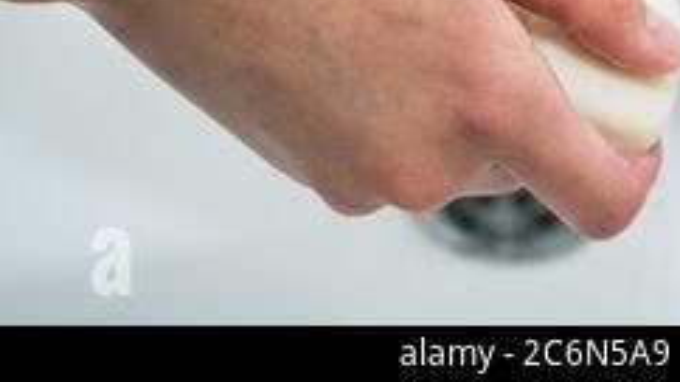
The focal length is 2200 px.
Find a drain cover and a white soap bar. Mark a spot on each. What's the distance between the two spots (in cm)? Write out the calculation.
Drain cover: pixel (501, 228), depth ≈ 78.8 cm
White soap bar: pixel (613, 85), depth ≈ 58.8 cm
Gap in the image plane ≈ 7.3 cm
Depth gap = 78.8 - 58.8 = 20.0 cm
Straight-line distance = √(gap in the image plane² + depth gap²) = √(7.3² + 20.0²) = 21.3 cm
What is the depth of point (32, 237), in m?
0.75
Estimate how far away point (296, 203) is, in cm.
78.8
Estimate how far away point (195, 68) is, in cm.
54.6
